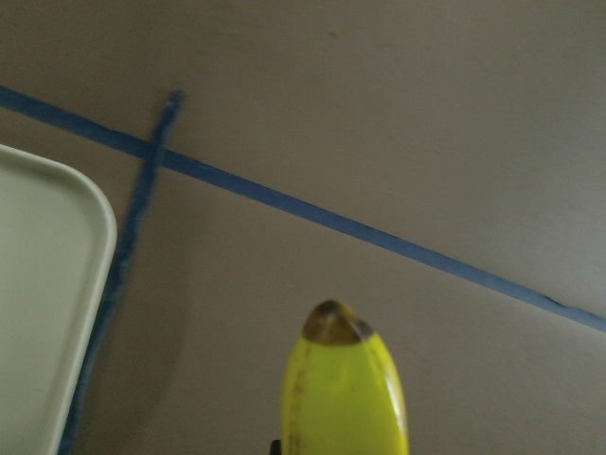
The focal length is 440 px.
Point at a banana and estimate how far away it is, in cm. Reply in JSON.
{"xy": [342, 405], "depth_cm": 13.9}
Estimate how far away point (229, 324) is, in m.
0.270
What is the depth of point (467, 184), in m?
0.324
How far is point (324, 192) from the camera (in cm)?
28.7
